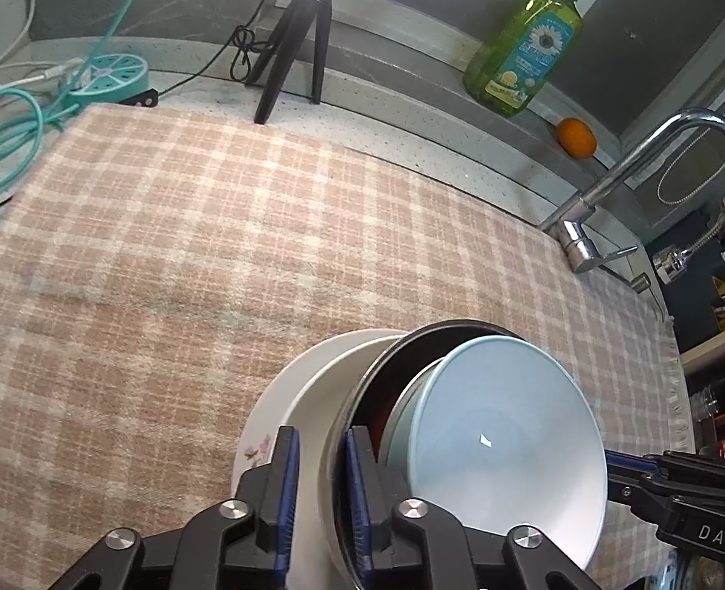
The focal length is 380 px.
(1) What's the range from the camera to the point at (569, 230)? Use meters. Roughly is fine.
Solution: 0.43 m.
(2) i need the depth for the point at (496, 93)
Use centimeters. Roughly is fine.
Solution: 44 cm.
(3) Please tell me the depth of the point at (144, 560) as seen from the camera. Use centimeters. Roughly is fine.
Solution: 5 cm.
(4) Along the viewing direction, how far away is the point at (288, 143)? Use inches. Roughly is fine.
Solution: 13 in.
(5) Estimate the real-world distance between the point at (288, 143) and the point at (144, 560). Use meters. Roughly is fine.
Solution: 0.35 m.
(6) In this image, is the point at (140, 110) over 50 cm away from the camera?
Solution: No.
